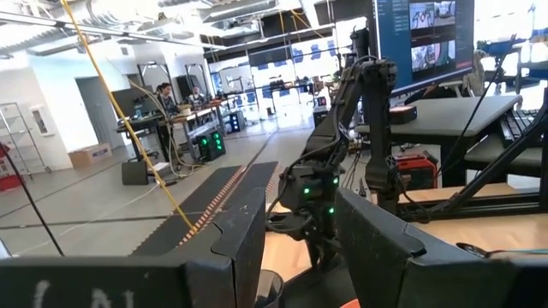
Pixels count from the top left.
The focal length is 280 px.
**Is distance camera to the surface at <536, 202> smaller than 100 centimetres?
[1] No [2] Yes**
2

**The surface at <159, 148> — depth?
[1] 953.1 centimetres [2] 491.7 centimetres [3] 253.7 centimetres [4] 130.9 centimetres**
2

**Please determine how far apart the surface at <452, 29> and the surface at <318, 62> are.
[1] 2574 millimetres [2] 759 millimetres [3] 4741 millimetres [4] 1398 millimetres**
3

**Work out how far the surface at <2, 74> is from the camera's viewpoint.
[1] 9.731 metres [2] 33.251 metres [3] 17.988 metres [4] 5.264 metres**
4

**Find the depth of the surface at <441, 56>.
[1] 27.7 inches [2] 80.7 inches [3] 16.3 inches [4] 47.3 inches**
4

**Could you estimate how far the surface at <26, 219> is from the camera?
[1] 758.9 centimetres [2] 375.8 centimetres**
2

